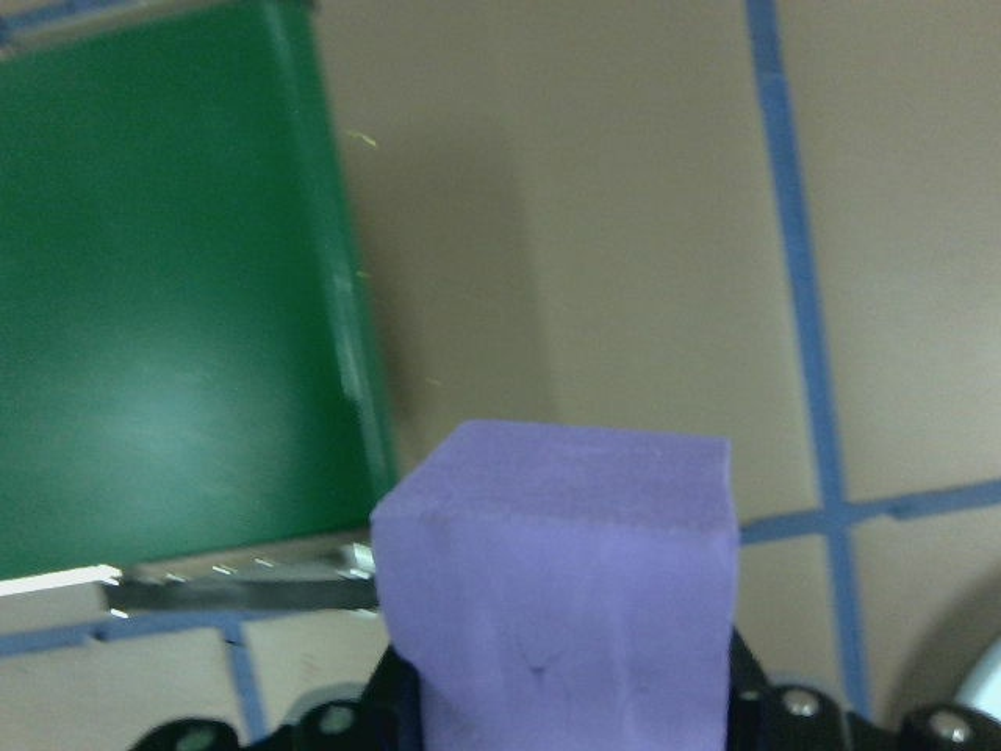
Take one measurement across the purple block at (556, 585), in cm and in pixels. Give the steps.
Real size ≈ 6.0 cm
Opposite edges: (377, 585), (735, 585)
Size in the image = 735 - 377 = 358 px
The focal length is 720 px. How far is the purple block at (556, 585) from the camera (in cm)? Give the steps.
Distance from the camera = focal length × real size / size in the image = 720 × 6.0 / 358 = 12.1 cm
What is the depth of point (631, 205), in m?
0.262
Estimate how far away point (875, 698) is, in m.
0.283
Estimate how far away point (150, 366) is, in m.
0.209
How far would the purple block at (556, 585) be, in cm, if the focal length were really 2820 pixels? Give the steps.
Distance from the camera = focal length × real size / size in the image = 2820 × 6.0 / 358 = 47.3 cm
